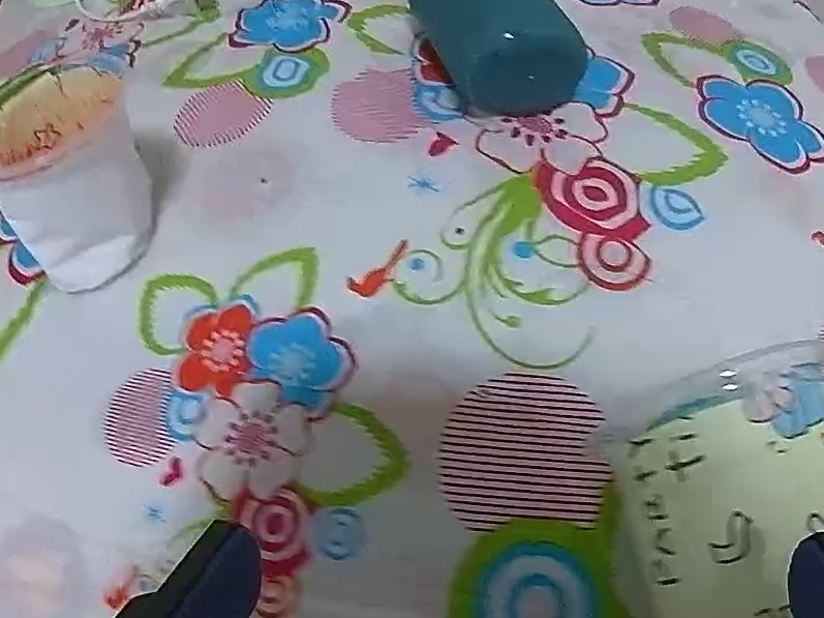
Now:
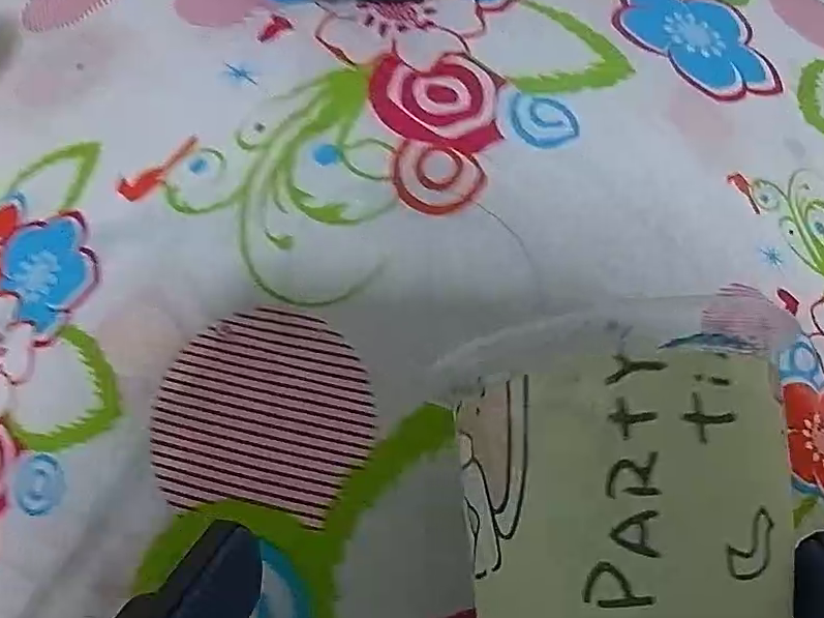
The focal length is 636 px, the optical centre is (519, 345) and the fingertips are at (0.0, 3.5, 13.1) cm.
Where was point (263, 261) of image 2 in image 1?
[499, 337]
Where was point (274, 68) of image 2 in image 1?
[453, 179]
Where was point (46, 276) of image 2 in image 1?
[301, 364]
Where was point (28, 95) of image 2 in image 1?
[218, 207]
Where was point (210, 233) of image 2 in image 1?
[447, 319]
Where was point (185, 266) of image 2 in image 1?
[434, 346]
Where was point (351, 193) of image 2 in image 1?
[551, 279]
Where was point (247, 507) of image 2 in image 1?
[534, 522]
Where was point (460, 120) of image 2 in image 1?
[615, 214]
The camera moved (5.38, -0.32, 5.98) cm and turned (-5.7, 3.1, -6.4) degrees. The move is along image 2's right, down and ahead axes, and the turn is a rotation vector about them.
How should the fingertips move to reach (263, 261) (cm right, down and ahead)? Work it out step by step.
Same point in image 1: (499, 337)
Lens distortion: too large to triangulate
Depth by eye ≈ 16.7 cm
Right of the camera ≈ -7.2 cm
Down from the camera ≈ -2.4 cm
Offset = (right, down, depth) − fingertips = (-7.2, -2.4, 16.7) − (0.0, 3.5, 13.1) = (-7.2, -5.9, 3.6) cm
Would closing now pinch that exact spot? no
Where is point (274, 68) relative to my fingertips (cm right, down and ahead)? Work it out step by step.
Same point in image 1: (453, 179)
Lens distortion: too large to triangulate
Depth by eye ≈ 20.0 cm
Right of the camera ≈ -8.8 cm
Down from the camera ≈ -9.9 cm
Offset = (right, down, depth) − fingertips = (-8.8, -9.9, 20.0) − (0.0, 3.5, 13.1) = (-8.8, -13.4, 6.9) cm
Would closing now pinch that exact spot? no
